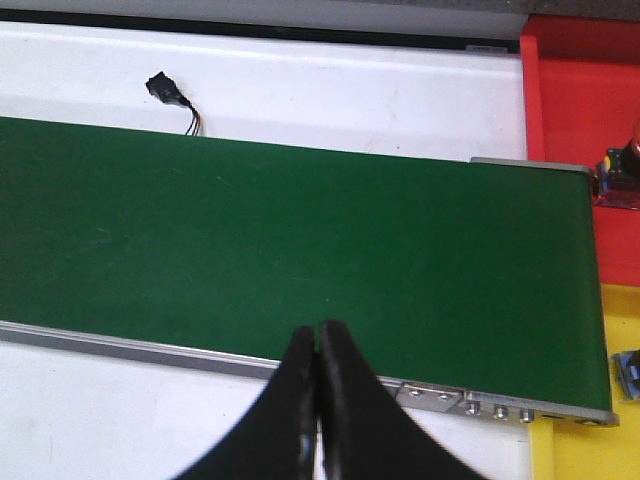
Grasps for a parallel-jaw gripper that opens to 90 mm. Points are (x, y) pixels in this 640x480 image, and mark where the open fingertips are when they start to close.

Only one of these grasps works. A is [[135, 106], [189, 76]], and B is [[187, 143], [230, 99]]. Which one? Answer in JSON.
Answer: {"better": "A", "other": "misses"}

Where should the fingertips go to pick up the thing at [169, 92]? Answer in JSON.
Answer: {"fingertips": [[141, 112], [193, 80]]}

